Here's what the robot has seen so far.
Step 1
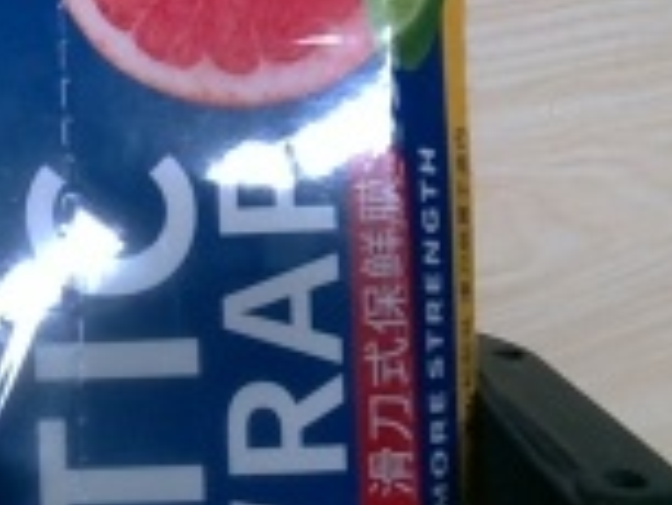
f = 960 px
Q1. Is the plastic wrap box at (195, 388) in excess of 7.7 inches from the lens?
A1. No

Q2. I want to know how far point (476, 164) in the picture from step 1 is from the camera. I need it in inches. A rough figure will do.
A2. 13

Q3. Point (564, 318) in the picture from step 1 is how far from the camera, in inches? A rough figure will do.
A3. 14

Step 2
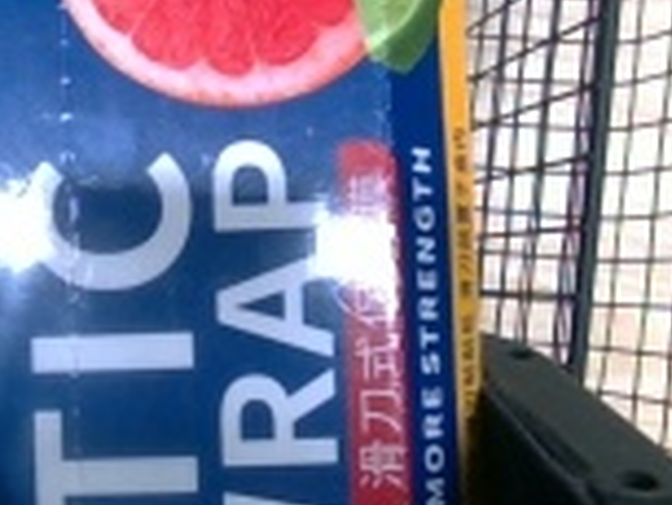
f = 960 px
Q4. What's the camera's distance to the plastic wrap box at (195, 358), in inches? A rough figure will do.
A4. 3

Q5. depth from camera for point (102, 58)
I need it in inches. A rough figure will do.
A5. 3

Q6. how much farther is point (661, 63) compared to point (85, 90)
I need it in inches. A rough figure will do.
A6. 11

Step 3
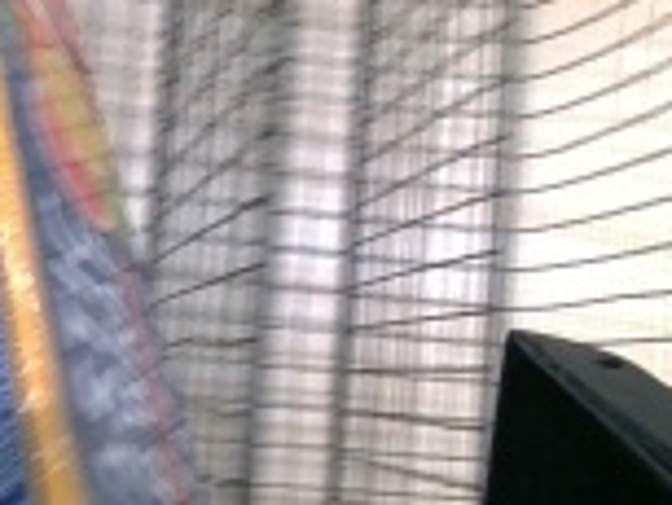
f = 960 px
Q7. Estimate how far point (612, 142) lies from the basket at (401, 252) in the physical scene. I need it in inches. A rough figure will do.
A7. 4

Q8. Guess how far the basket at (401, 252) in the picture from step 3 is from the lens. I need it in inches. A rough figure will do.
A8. 15

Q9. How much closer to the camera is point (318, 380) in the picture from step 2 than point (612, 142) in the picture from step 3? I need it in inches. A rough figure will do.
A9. 13

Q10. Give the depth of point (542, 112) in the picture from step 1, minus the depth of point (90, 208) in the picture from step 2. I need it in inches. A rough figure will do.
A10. 10

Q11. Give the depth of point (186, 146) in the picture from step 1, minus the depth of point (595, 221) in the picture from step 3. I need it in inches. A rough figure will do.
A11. -12

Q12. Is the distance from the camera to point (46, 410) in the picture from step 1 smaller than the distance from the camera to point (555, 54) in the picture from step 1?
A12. Yes

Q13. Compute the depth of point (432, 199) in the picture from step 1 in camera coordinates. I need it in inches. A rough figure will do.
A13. 4

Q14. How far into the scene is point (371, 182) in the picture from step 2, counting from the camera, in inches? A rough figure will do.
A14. 3

